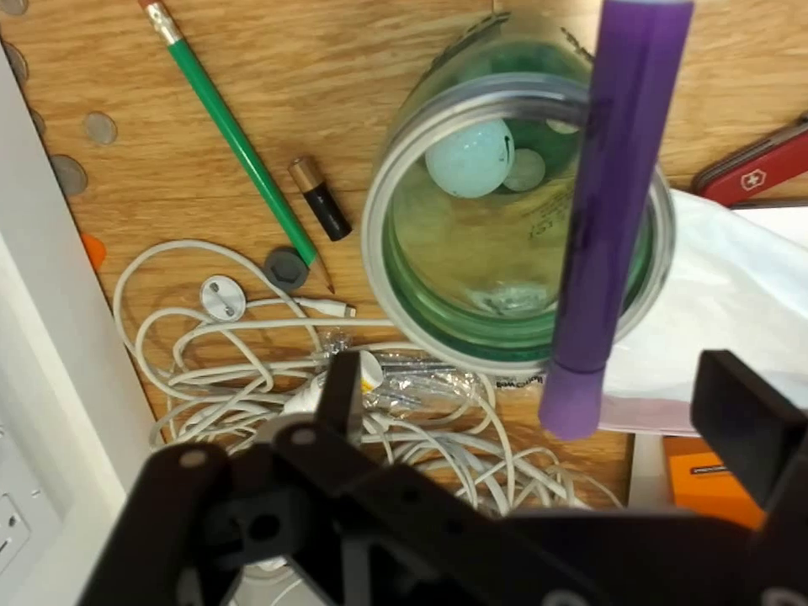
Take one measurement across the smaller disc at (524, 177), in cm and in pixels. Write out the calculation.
Real size ≈ 2.2 cm
Endpoints: (519, 192), (534, 151)
Size in pixels = √((534 − 519)² + (192 − 151)²) = 44 px
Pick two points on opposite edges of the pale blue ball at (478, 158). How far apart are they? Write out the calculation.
Real size ≈ 4.1 cm
Endpoints: (434, 181), (513, 141)
Size in pixels = √((513 − 434)² + (181 − 141)²) = 89 px
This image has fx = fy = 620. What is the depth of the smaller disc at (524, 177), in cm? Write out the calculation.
Distance = focal length × real size ÷ size in pixels = 620 × 2.2 ÷ 44 = 31.0 cm
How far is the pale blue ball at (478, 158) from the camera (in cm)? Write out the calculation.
Distance = focal length × real size ÷ size in pixels = 620 × 4.1 ÷ 89 = 28.6 cm
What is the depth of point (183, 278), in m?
0.390
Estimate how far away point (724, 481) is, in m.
0.368
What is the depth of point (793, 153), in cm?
29.0
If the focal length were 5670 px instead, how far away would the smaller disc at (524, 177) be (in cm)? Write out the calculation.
Distance = focal length × real size ÷ size in pixels = 5670 × 2.2 ÷ 44 = 283.5 cm
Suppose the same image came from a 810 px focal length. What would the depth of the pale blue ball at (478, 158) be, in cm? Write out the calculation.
Distance = focal length × real size ÷ size in pixels = 810 × 4.1 ÷ 89 = 37.3 cm
